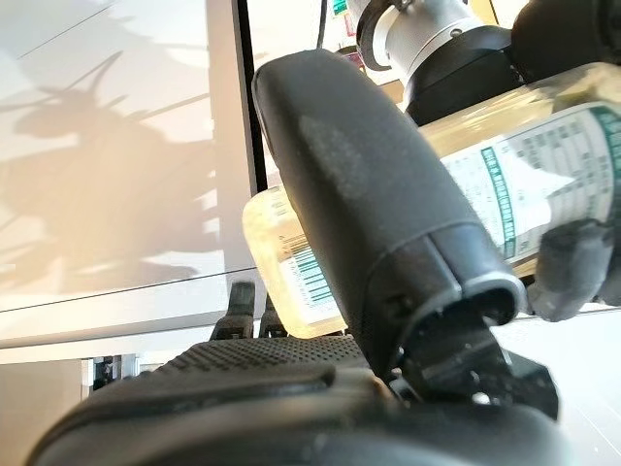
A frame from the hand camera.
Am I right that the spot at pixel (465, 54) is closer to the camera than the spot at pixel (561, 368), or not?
yes
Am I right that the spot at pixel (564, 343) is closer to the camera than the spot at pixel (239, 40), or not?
yes
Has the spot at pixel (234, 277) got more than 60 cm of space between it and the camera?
no
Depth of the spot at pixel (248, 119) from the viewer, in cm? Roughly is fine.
33
